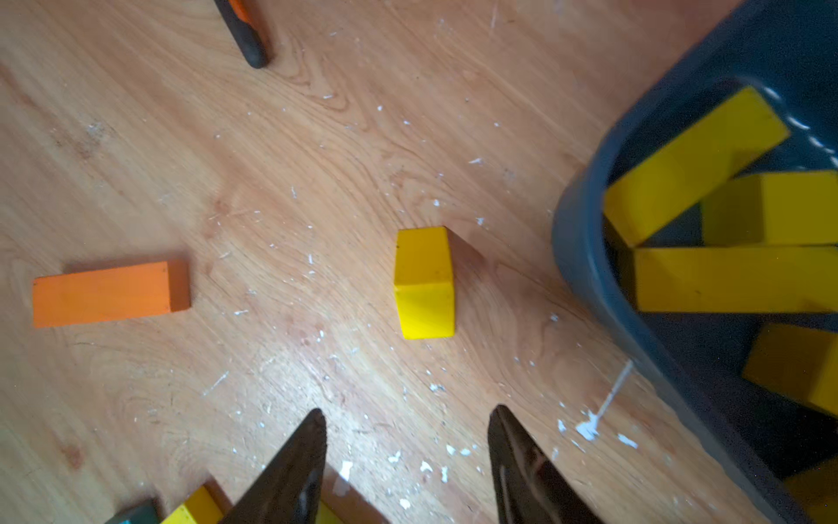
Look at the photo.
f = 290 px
Would you say my fingertips are to the left of the yellow bar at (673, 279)? (yes/no) -> Yes
Right or left: which way would the paler yellow block at (740, 129) need to move to be horizontally centred in the frame? -> Left
With the paler yellow block at (740, 129) as the fixed target, is the yellow bar moved down or up in the image? -> Up
